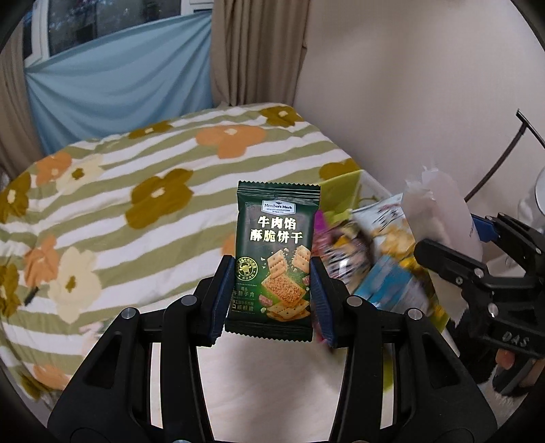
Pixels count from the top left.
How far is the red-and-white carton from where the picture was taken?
There isn't a red-and-white carton in this view.
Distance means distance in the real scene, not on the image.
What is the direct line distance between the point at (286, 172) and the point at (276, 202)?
761 mm
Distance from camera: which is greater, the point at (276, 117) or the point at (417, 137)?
the point at (276, 117)
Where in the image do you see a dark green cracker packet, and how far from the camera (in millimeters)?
(276, 245), 117 mm
